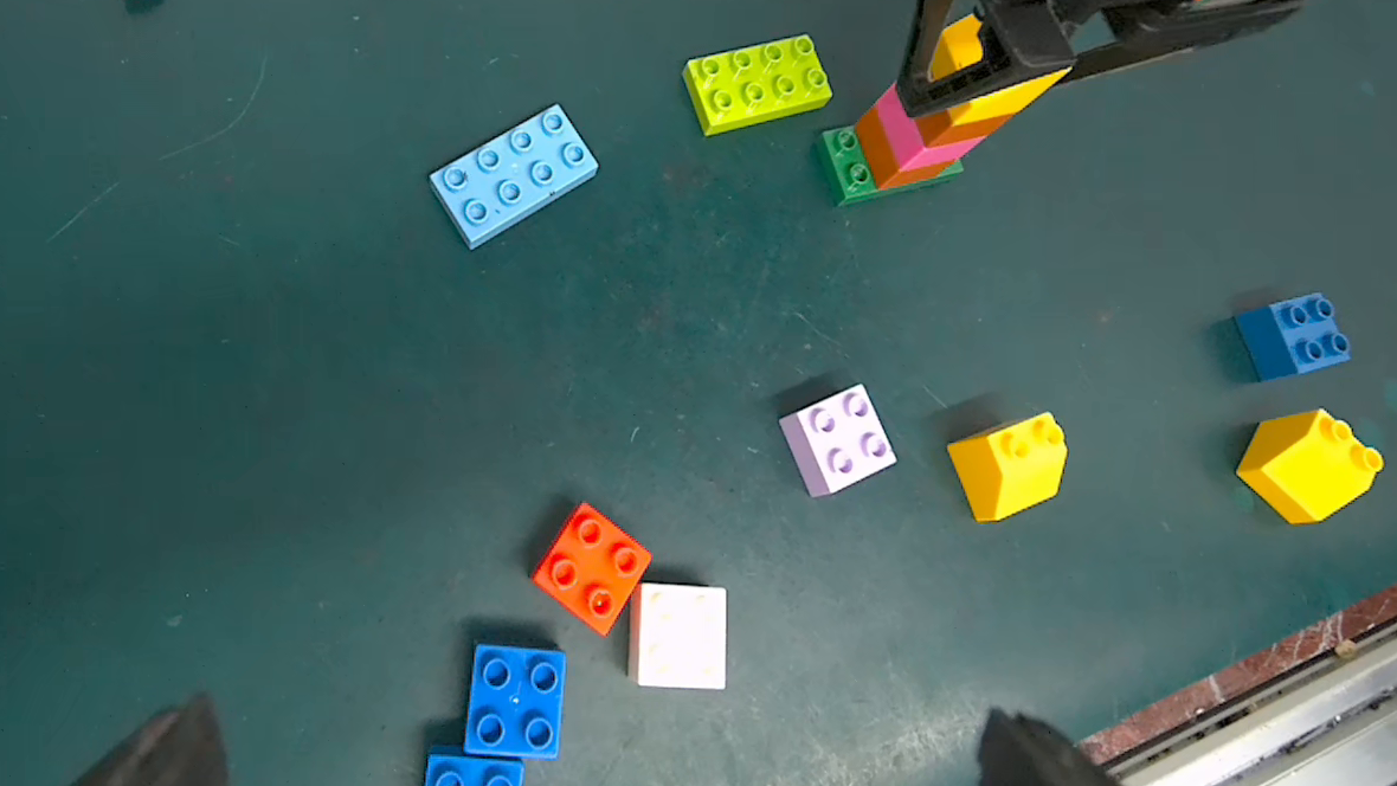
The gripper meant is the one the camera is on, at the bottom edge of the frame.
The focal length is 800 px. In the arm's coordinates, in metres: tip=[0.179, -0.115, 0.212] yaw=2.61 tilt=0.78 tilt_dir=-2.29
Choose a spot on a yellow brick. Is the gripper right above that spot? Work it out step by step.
Yellow brick: pixel (1312, 465)
Going straight down, the gripper lands at: (506, 644)
Offset right in the picture ≈ 0.334 m
Offset up in the picture ≈ 0.059 m
Picture right, in the arm's axes = (cos(yaw), sin(yaw)) = (cos(2.61), sin(2.61)) = (-0.862, 0.507)
Picture up, in the arm's axes = (-sin(yaw), cos(yaw)) = (-0.507, -0.862)
Move = offset right * picture right + offset up * picture up = 0.334 * (-0.862, 0.507) + 0.059 * (-0.507, -0.862) = (-0.318, 0.118) m
Goal = tip + move = (0.179, -0.115) + (-0.318, 0.118) = (-0.139, 0.003) m
Length of the move = sqrt((-0.318)^2 + 0.118^2) = 0.339 m
Lined up (within 0.02 m)? 0.339 >= 0.02, so no
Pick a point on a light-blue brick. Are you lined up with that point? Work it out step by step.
Light-blue brick: pixel (499, 184)
Going straight down, the gripper lands at: (506, 644)
Offset right in the picture ≈ -0.007 m
Offset up in the picture ≈ 0.162 m
Picture right, in the arm's axes = (cos(yaw), sin(yaw)) = (cos(2.61), sin(2.61)) = (-0.862, 0.507)
Picture up, in the arm's axes = (-sin(yaw), cos(yaw)) = (-0.507, -0.862)
Move = offset right * picture right + offset up * picture up = -0.007 * (-0.862, 0.507) + 0.162 * (-0.507, -0.862) = (-0.076, -0.143) m
Goal = tip + move = (0.179, -0.115) + (-0.076, -0.143) = (0.103, -0.258) m
Length of the move = sqrt((-0.076)^2 + (-0.143)^2) = 0.162 m
Lined up (within 0.02 m)? 0.162 >= 0.02, so no
